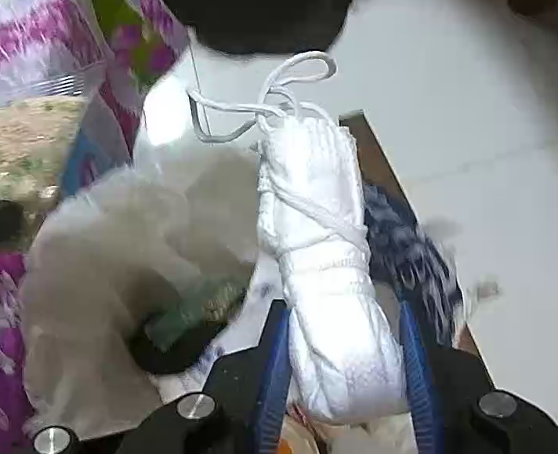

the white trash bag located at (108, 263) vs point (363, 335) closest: point (363, 335)
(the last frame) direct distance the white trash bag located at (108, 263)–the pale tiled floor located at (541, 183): 79.7cm
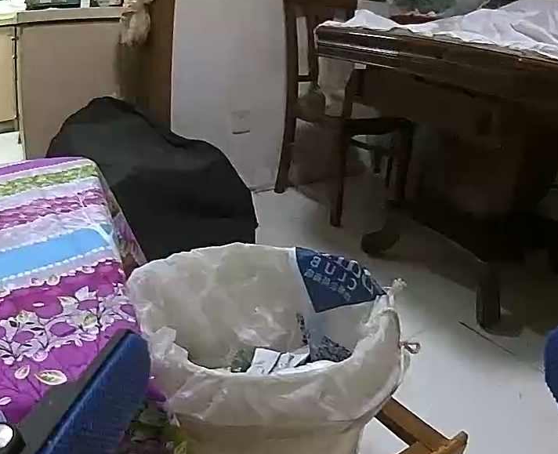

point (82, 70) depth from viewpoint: 176.3cm
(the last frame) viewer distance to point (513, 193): 123.9cm
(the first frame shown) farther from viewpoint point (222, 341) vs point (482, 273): point (482, 273)
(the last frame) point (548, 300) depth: 128.4cm
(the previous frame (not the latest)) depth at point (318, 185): 13.5cm
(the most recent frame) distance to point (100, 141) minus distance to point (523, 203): 23.7cm
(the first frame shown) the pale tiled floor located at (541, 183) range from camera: 80.7cm
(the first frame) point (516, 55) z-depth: 96.0cm
